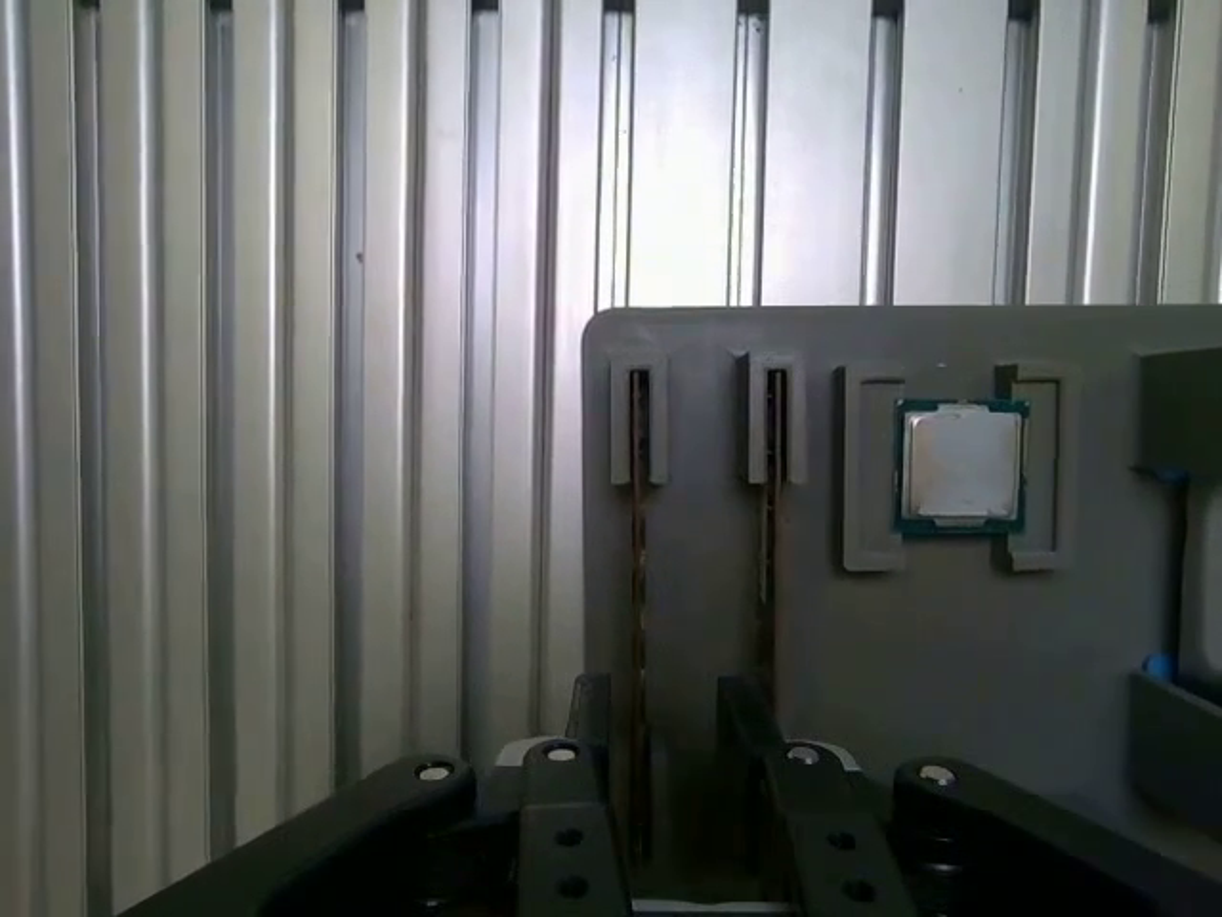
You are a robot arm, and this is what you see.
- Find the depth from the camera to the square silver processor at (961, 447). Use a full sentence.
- The range from the camera to the square silver processor at (961, 447) is 0.204 m.
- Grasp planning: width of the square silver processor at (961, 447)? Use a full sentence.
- The width of the square silver processor at (961, 447) is 0.032 m.
